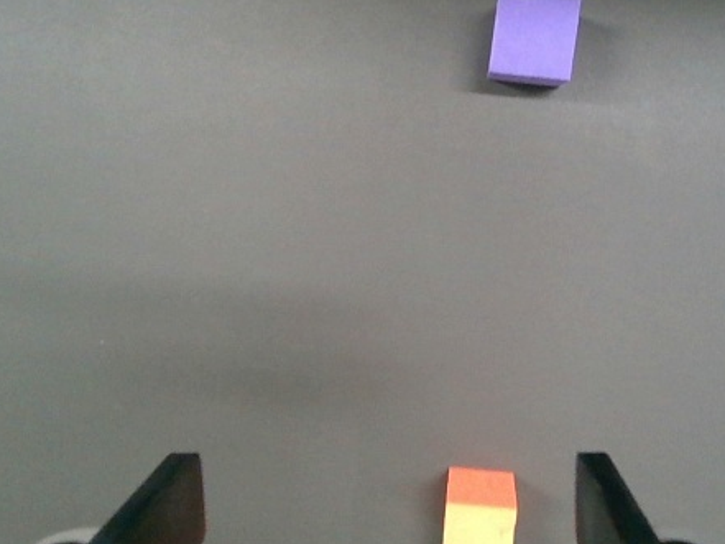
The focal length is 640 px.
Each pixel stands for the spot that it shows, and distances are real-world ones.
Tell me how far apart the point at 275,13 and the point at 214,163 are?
141 mm

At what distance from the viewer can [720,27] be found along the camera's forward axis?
48.3 cm

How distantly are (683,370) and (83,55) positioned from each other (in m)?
0.603

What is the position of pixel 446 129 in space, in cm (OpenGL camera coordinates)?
(7.2, 12.2, -53.7)

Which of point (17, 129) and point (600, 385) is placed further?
point (17, 129)

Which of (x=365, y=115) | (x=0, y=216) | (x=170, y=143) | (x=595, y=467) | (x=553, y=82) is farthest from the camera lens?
(x=0, y=216)

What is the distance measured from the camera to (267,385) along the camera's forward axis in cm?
61.3

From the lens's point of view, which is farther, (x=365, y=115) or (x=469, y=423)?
(x=469, y=423)

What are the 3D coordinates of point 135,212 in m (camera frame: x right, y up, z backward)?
(-0.207, 0.055, -0.602)

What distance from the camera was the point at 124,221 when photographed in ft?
1.986

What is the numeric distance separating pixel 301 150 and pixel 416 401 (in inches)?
9.88

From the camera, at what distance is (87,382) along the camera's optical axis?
645mm

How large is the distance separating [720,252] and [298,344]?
383 mm

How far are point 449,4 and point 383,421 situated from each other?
0.376 m

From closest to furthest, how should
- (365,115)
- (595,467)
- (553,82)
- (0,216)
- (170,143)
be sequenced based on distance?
(595,467)
(553,82)
(365,115)
(170,143)
(0,216)

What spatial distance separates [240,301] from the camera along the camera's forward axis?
0.601 meters

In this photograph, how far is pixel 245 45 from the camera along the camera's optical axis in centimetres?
55.3

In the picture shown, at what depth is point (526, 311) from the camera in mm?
556

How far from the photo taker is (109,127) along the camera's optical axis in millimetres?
590

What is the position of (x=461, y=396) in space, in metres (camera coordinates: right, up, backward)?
(0.091, -0.114, -0.582)

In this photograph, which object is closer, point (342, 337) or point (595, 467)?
point (595, 467)

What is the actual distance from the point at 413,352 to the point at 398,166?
16.8 cm

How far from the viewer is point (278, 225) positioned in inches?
22.85
